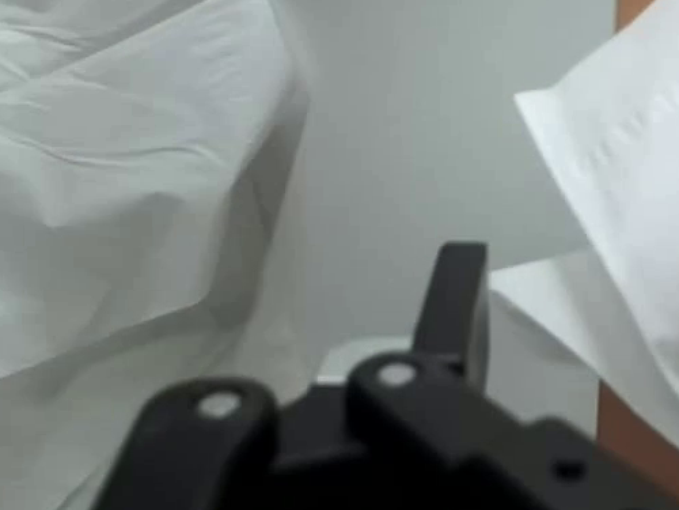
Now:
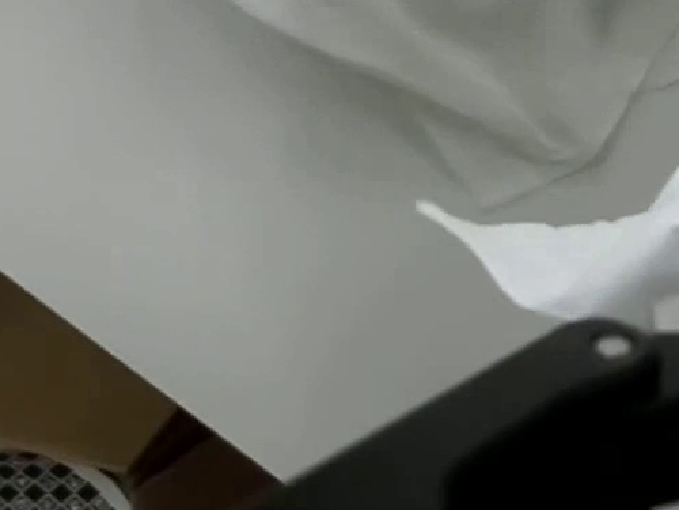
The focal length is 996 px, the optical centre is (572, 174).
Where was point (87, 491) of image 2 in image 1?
out of view
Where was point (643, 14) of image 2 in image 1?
[96, 413]
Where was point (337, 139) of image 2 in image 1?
out of view
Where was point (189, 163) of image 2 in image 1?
out of view
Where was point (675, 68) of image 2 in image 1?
hidden
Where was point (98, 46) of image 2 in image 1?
out of view
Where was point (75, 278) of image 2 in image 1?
out of view
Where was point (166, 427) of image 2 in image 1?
out of view
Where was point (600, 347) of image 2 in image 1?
on the gripper
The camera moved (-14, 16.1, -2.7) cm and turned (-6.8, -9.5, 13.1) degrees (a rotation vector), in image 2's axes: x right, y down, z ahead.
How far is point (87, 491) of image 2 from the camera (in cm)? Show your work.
In image 1: out of view, so can't triangulate
Estimated depth ≈ 107.8 cm
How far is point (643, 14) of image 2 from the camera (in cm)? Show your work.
In image 1: (96, 413)
Lens distortion: small
Corrected for the turn = (96, 413) rotated by (6.8, 9.5, -13.1) degrees = (340, 357)
Disparity in y = 357 - 14 = 343 px
Pixels from centre = 357 - 174 = 183 px
Depth = (focal length * move down - pixels from centre * move ahead) / disparity = (996 * 16.1 - 183 * (-2.7)) / 343 = (16035.6 - (-494.1)) / 343 = 16529.7 / 343 = 48.2 cm
